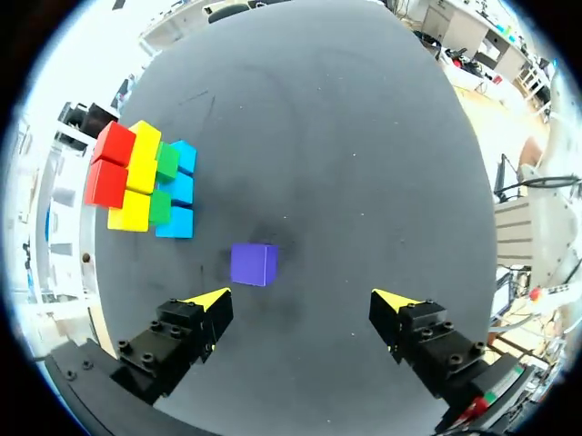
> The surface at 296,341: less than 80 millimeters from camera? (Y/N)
N
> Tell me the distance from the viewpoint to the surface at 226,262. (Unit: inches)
about 6.7 inches
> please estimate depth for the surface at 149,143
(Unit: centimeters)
about 11.8 centimeters
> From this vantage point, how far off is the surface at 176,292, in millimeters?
about 176 millimeters
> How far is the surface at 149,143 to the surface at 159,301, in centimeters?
about 18.5 centimeters
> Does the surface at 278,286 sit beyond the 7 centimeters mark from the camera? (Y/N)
Y
